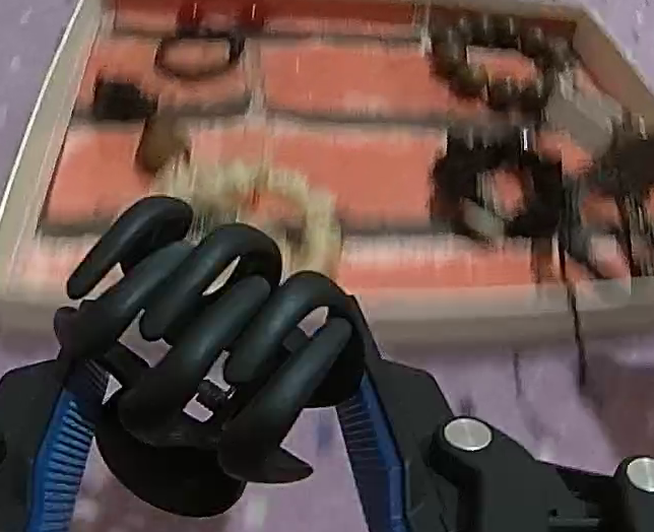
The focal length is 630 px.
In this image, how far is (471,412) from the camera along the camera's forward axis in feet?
0.731

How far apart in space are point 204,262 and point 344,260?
169mm

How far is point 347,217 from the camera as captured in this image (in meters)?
0.273

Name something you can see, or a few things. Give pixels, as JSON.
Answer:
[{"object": "dark bead bracelet", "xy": [491, 52]}, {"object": "white tray", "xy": [377, 309]}, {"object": "pale bead bracelet", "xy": [281, 186]}]

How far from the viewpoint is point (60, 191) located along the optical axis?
0.257 m

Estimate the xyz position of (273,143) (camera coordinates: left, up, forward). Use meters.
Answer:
(0.025, 0.059, 0.296)

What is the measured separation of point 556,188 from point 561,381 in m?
0.093

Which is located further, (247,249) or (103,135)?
(103,135)

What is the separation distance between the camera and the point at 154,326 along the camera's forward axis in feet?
0.290

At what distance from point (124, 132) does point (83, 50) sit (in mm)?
65

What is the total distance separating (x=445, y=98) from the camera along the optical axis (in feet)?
1.114

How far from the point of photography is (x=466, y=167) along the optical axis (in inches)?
11.20

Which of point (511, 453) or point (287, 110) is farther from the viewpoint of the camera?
point (287, 110)

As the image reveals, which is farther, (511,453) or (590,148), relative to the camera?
(590,148)

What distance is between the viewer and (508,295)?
0.217 meters

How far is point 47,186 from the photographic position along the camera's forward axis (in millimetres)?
252

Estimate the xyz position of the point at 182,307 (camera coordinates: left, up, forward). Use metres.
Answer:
(0.020, -0.006, 0.086)

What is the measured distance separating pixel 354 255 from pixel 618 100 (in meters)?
0.220
